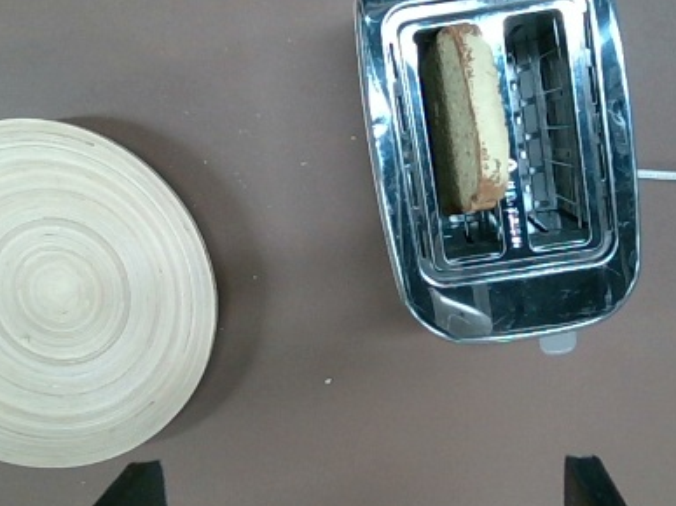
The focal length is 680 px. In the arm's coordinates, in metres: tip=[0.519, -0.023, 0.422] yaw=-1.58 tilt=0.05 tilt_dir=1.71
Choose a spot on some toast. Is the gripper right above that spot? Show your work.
Toast: at (469, 116)
Going straight down, the gripper lands at: (410, 272)
Error right in the image: about 0.034 m
Error up in the image: about 0.092 m
Image right, in the arm's axes = (cos(yaw), sin(yaw)) = (cos(-1.58), sin(-1.58)) = (-0.009, -1.000)
Image up, in the arm's axes = (-sin(yaw), cos(yaw)) = (1.000, -0.009)
Move = error right * image right + error up * image up = 0.034 * (-0.009, -1.000) + 0.092 * (1.000, -0.009) = (0.092, -0.035) m
New position = tip + move = (0.519, -0.023) + (0.092, -0.035) = (0.611, -0.058) m
Distance to move = sqrt(0.092^2 + (-0.035)^2) = 0.098 m
Lined up (within 0.02 m)? 0.098 >= 0.02, so no
